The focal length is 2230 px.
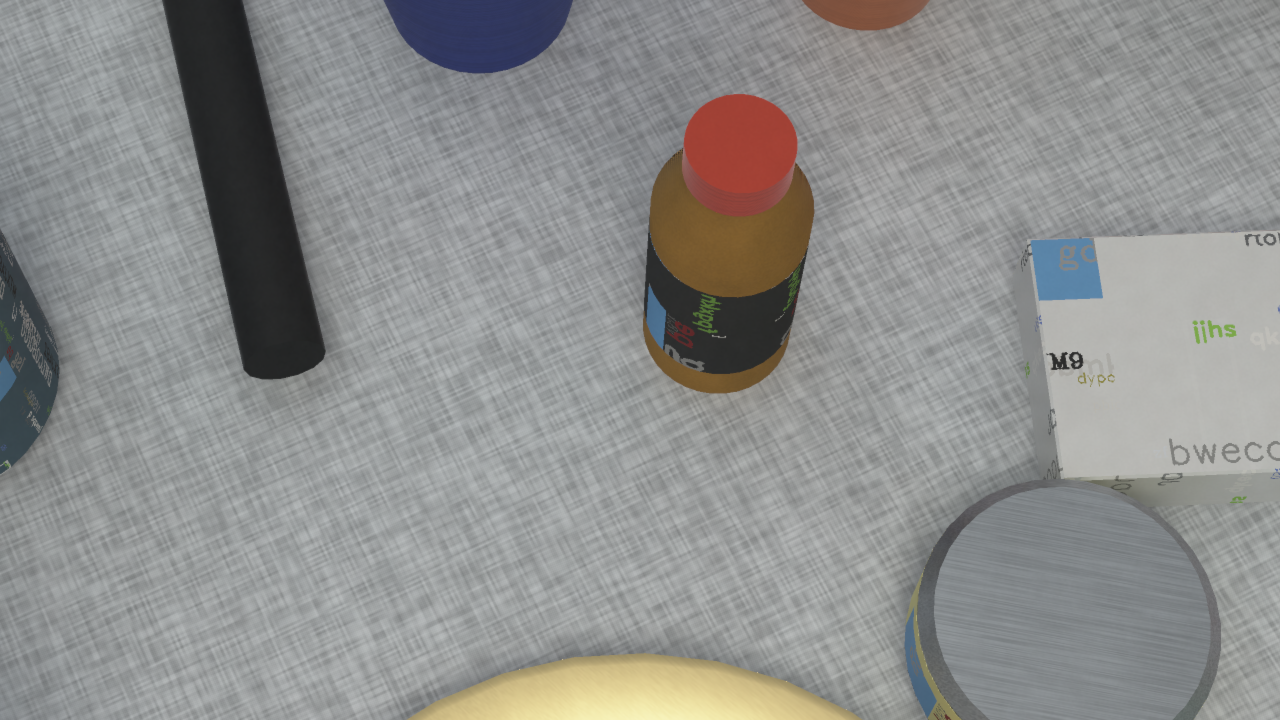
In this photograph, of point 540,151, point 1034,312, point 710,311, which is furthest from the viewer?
point 540,151

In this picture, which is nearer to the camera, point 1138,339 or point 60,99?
point 1138,339

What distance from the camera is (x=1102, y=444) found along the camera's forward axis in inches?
25.52

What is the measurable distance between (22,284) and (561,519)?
16.9 centimetres

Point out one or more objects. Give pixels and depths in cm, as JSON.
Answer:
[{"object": "bottle", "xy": [727, 247], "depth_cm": 60.1}]

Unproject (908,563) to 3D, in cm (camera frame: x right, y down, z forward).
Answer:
(8.0, 6.0, 66.0)

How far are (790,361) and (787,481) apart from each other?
4.0cm

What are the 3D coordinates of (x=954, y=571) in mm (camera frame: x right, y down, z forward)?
(88, 59, 622)

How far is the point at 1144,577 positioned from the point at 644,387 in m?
0.16

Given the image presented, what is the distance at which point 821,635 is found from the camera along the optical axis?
650 millimetres

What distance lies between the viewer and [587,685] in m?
0.62

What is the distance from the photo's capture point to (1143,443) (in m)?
0.65

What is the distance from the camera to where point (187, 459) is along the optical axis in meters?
0.67

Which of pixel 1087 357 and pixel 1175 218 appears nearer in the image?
pixel 1087 357

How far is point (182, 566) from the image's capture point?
2.145ft

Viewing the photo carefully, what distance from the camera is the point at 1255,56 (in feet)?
2.41

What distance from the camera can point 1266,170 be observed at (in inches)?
28.26

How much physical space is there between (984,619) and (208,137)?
0.28m
